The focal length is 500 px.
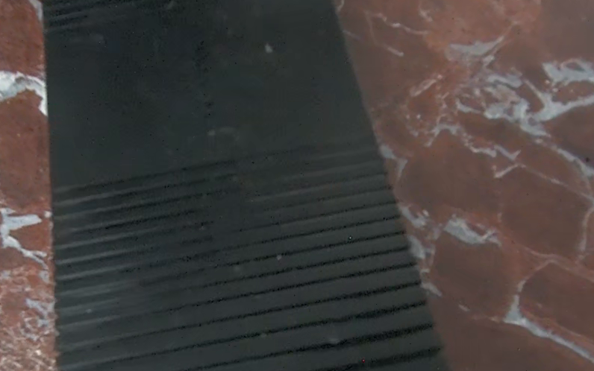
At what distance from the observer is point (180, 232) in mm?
95

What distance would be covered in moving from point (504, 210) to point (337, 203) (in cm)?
9.3

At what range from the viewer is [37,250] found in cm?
13.1

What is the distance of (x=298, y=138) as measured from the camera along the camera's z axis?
0.359 feet

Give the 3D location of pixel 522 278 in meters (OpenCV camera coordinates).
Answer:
(0.069, 0.029, 0.168)

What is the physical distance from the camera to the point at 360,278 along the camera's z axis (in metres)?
0.092

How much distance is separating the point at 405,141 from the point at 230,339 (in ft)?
0.349

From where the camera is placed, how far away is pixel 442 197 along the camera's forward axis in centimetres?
17.0

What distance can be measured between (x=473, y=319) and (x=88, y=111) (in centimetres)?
12.3

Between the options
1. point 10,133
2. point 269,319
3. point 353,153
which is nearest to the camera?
point 269,319

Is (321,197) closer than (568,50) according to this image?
Yes

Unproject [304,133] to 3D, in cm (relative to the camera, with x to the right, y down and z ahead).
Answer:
(0.1, -0.9, 11.0)

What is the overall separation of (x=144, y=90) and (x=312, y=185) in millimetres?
42

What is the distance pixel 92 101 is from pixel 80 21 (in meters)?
0.021

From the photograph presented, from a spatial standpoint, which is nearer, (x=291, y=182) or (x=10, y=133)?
(x=291, y=182)

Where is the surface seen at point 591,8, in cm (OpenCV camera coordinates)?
(10.0, -5.5, 21.0)

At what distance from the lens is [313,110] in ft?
0.372

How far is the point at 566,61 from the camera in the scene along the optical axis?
7.84 inches

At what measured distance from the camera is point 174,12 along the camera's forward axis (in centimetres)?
12.3

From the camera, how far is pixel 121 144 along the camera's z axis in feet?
0.345

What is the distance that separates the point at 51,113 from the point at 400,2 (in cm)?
12.5

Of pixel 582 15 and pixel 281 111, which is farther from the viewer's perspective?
pixel 582 15

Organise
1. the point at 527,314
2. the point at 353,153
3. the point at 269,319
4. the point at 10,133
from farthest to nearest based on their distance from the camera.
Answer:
the point at 527,314, the point at 10,133, the point at 353,153, the point at 269,319
